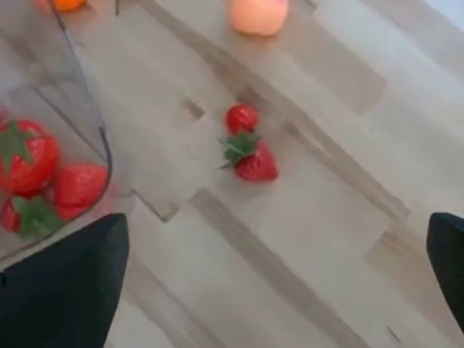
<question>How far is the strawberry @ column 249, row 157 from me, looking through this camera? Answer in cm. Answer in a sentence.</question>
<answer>In camera coordinates, the strawberry @ column 249, row 157 has a depth of 33.5 centimetres.</answer>
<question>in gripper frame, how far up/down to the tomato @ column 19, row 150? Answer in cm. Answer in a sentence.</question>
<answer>The gripper's vertical error to the tomato @ column 19, row 150, expressed in its own frame, is 5.0 centimetres down.</answer>
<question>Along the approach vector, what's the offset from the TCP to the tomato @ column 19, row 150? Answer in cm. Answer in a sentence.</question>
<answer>Counting only the direction the gripper points, the tomato @ column 19, row 150 is ahead of the jaw tips by 19.8 centimetres.</answer>
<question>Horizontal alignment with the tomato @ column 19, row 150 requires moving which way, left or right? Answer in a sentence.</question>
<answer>The side of the gripper that the tomato @ column 19, row 150 is on is the left.</answer>
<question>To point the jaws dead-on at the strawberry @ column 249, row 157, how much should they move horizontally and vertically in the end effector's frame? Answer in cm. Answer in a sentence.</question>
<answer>To center the strawberry @ column 249, row 157 on the tool axis, the gripper moves 1.1 centimetres to the left and 6.2 centimetres down.</answer>
